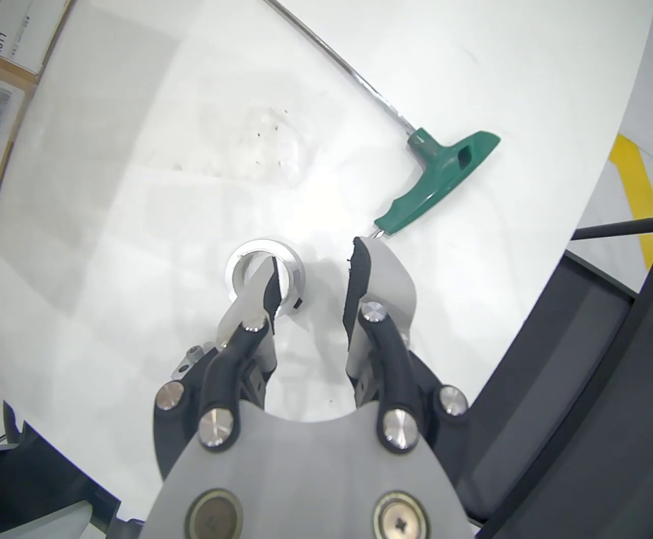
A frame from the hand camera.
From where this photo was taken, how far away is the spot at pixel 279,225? approx. 15.6 cm
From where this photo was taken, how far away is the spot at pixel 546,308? approx. 62.8 cm
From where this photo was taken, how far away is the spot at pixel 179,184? approx. 16.6 cm
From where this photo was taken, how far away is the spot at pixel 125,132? approx. 17.1 cm
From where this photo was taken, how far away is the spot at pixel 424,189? approx. 12.9 cm
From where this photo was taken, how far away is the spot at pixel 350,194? approx. 14.8 cm
